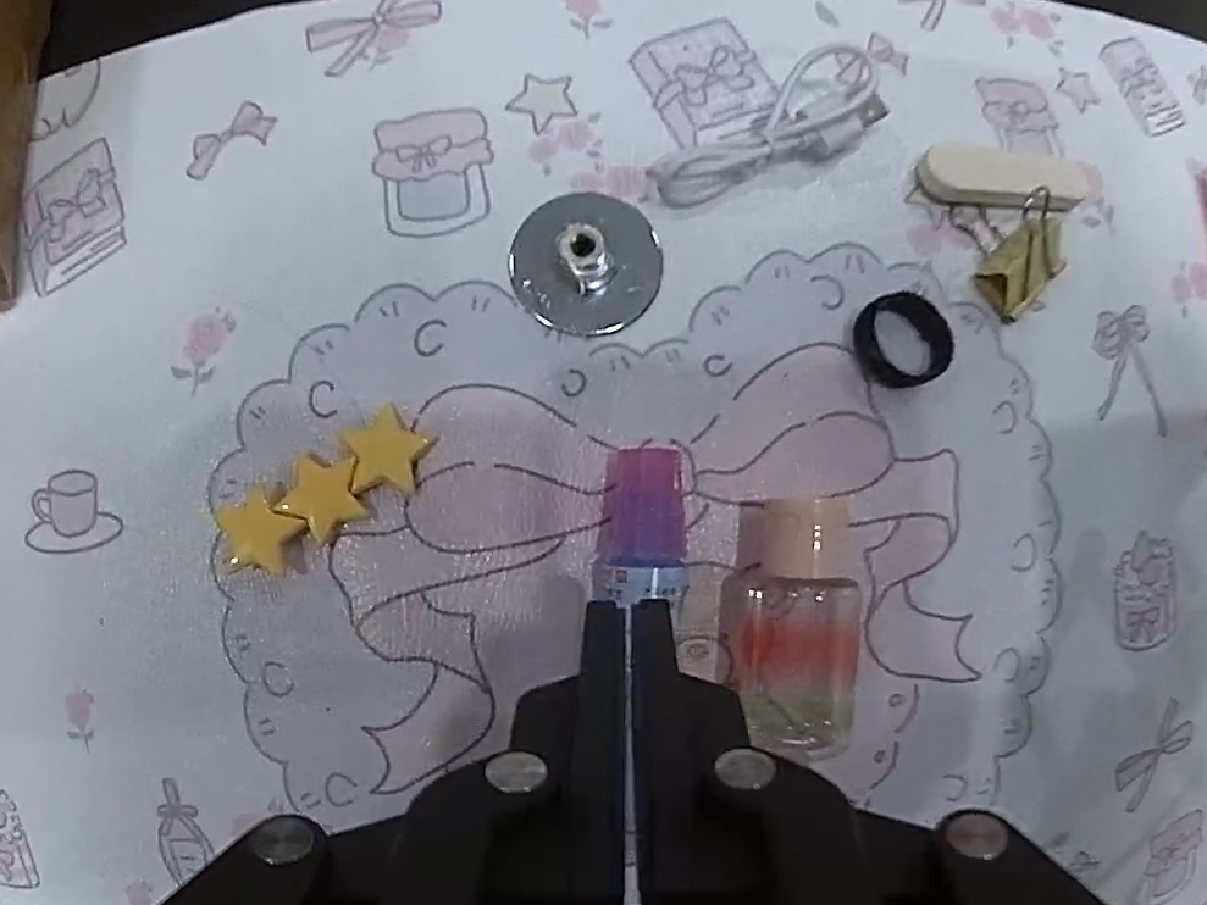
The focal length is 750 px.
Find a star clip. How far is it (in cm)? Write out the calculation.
Location: (385, 450)
Edges: (385, 483), (389, 405)
Size in pixels = sqrt((389 - 385)^2 + (483 - 405)^2) = 78 px
True size ≈ 1.8 cm
Depth = focal length * true size / size in pixels = 750 * 1.8 / 78 = 17.3 cm
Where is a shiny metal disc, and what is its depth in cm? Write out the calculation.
Location: (581, 251)
Edges: (509, 264), (662, 264)
Size in pixels = 662 - 509 = 153 px
True size ≈ 3.7 cm
Depth = focal length * true size / size in pixels = 750 * 3.7 / 153 = 18.1 cm
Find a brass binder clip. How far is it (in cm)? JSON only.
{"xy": [1016, 273], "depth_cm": 18.3}
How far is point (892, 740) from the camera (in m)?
0.175
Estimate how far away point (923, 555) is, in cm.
18.1
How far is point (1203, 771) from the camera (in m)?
0.185
